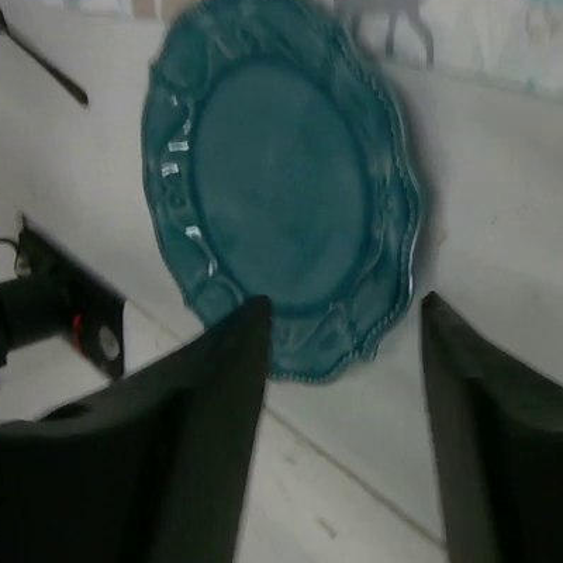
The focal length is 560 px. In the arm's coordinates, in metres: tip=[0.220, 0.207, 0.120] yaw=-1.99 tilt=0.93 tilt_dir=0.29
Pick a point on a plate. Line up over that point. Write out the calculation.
Plate: at (282, 185)
Going straight down, the gripper lands at: (511, 236)
Gap right in the picture ~ -0.126 m
Gap up in the picture ~ 0.012 m
Picture right, in the arm's axes = (cos(yaw), sin(yaw)) = (cos(-1.99), sin(-1.99)) = (-0.407, -0.913)
Picture up, in the arm's axes = (-sin(yaw), cos(yaw)) = (0.913, -0.407)
Move = gap right * picture right + gap up * picture up = -0.126 * (-0.407, -0.913) + 0.012 * (0.913, -0.407) = (0.062, 0.110) m
Target = tip + move = (0.220, 0.207) + (0.062, 0.110) = (0.282, 0.317) m
Length of the move = sqrt(0.062**2 + 0.110**2) = 0.126 m
Already lined up (within 0.02 m)? 0.126 >= 0.02, so no
